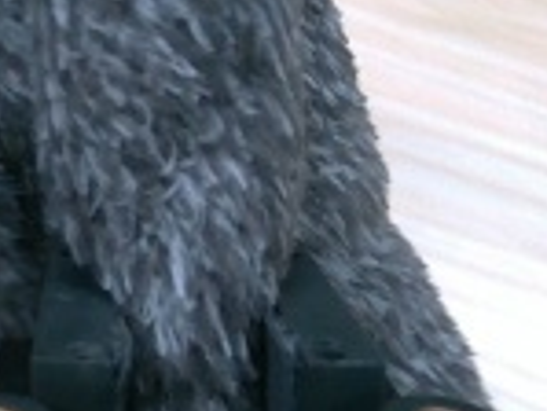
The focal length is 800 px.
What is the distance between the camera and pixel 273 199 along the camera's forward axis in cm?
8.6

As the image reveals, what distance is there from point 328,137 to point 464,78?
0.164 metres

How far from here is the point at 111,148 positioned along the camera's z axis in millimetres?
82

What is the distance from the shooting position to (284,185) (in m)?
0.087

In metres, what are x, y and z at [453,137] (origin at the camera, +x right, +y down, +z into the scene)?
(0.051, -0.020, 0.255)

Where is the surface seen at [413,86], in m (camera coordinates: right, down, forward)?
(0.041, -0.037, 0.264)

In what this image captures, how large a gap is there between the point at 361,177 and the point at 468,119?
0.506ft

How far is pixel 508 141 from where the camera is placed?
0.257 metres

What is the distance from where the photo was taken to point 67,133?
82mm

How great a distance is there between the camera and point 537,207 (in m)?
0.246

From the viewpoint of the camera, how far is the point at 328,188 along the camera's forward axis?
11.0cm

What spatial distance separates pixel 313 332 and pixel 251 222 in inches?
0.51

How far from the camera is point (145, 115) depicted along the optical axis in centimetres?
8.2

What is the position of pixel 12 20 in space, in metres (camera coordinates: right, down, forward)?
(-0.028, -0.020, 0.085)

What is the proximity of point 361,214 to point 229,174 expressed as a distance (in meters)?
0.032

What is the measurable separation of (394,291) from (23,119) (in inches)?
2.04

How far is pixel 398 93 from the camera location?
261 millimetres
